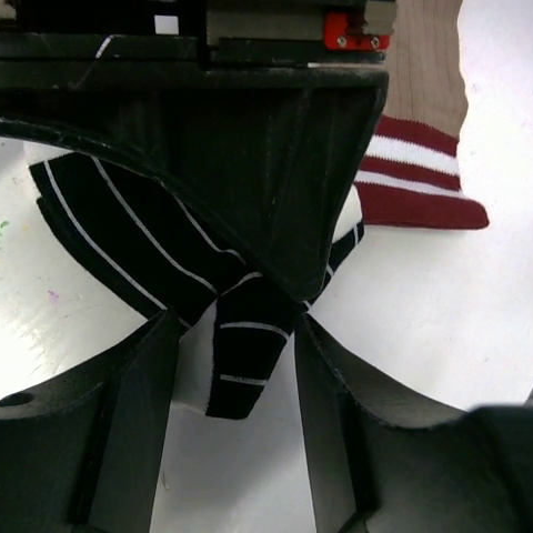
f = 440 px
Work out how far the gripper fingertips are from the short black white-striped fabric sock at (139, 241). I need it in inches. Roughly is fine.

Distance is 2 in.

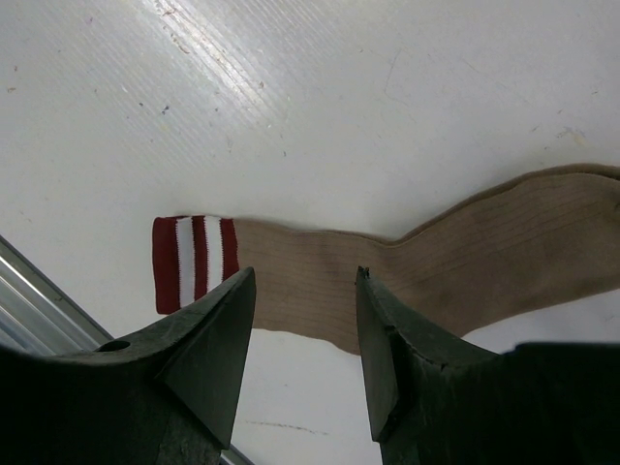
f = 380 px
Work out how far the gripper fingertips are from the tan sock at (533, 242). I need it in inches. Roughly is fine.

Distance is 5 in.

